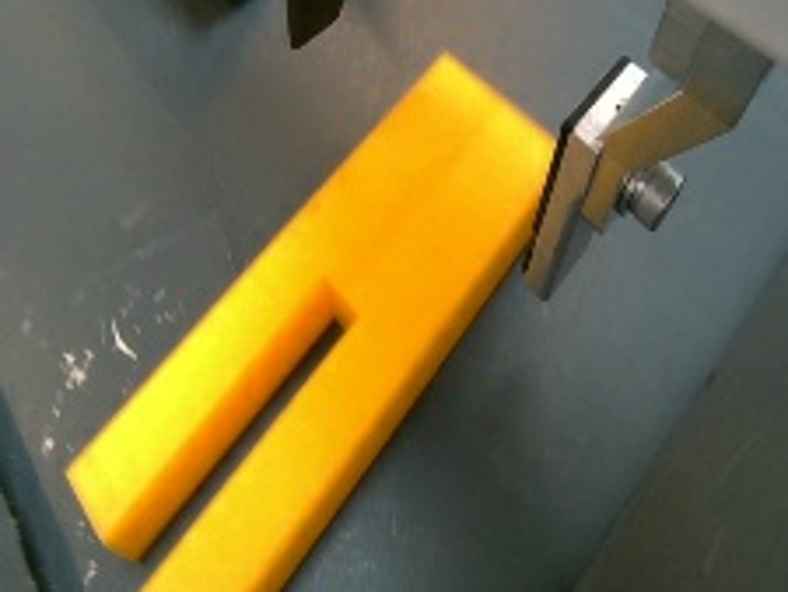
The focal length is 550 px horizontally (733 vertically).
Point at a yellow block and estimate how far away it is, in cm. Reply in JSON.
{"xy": [422, 222], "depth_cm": 16.5}
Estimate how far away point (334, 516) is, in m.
0.15
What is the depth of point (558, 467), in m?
0.15
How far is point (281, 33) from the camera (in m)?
0.23
